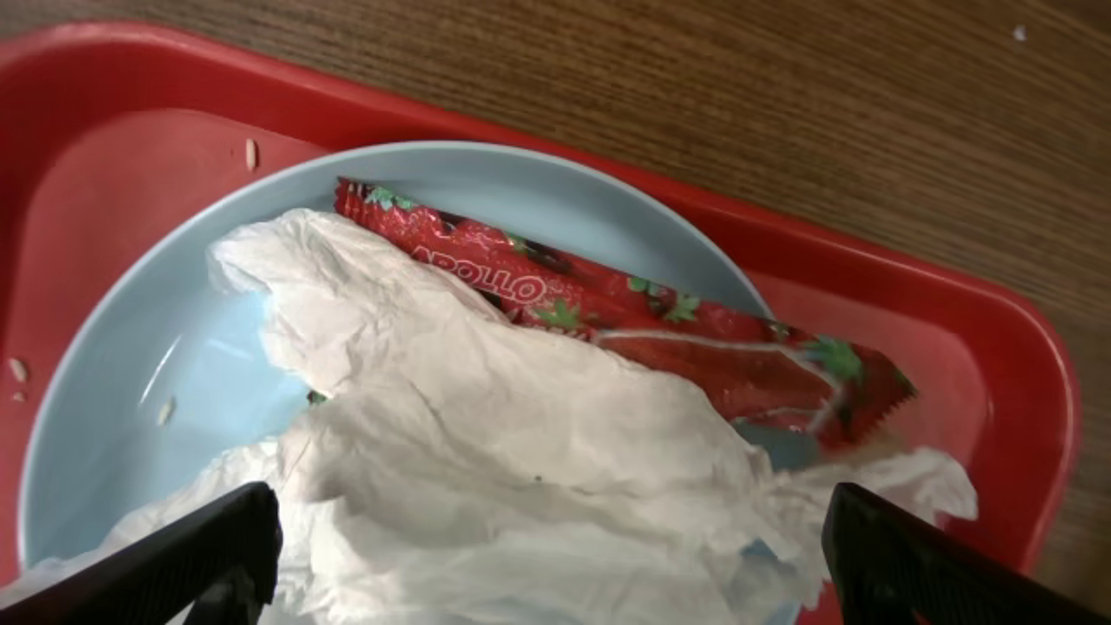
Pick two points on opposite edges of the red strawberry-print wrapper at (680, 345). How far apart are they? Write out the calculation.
Physical span ≈ 12.4 cm
Endpoints: (411, 256), (886, 413)
Span in the image = √((886 - 411)² + (413 - 256)²) = 500 px
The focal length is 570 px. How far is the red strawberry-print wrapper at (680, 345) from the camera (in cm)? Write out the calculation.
Distance = focal length × physical span / span in the image = 570 × 12.4 / 500 = 14.1 cm
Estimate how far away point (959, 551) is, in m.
0.069
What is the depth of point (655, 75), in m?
0.149
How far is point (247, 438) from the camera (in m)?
0.142
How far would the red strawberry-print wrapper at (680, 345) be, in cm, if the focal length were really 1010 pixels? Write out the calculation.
Distance = focal length × physical span / span in the image = 1010 × 12.4 / 500 = 25.0 cm
